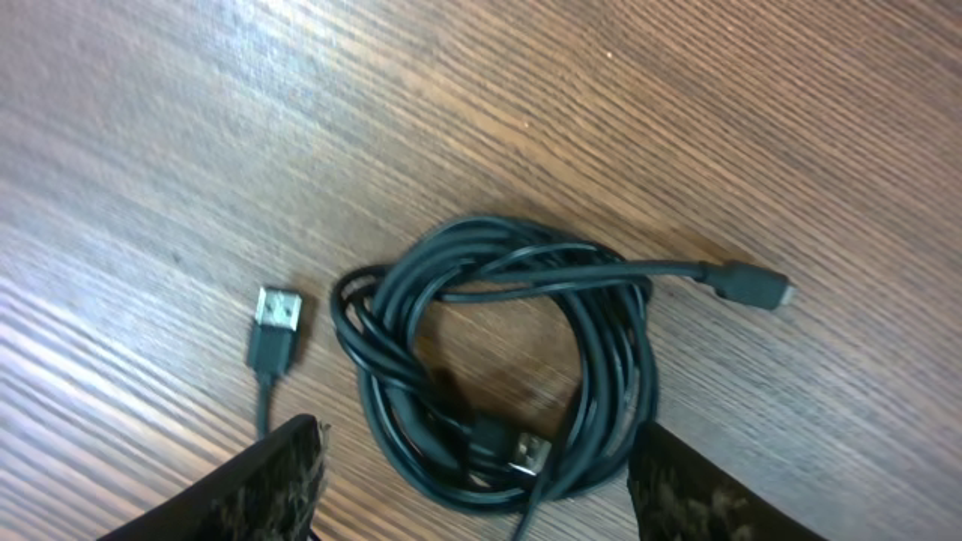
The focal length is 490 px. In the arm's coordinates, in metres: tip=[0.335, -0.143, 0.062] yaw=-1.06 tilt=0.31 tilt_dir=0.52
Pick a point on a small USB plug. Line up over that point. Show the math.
Small USB plug: at (272, 350)
Where the gripper would land: (479, 338)
Gap right in the image ≈ -0.068 m
Gap up in the image ≈ -0.003 m
Image right, in the arm's axes = (cos(yaw), sin(yaw)) = (cos(-1.06), sin(-1.06)) = (0.489, -0.872)
Image up, in the arm's axes = (-sin(yaw), cos(yaw)) = (0.872, 0.489)
Move = gap right × image right + gap up × image up = -0.068 × (0.489, -0.872) + (-0.003) × (0.872, 0.489) = (-0.036, 0.058) m
Target = tip + move = (0.335, -0.143) + (-0.036, 0.058) = (0.299, -0.085) m
Distance to move = √((-0.036)² + 0.058²) = 0.068 m
Already lined up (within 0.02 m)? 0.068 ≥ 0.02, so no
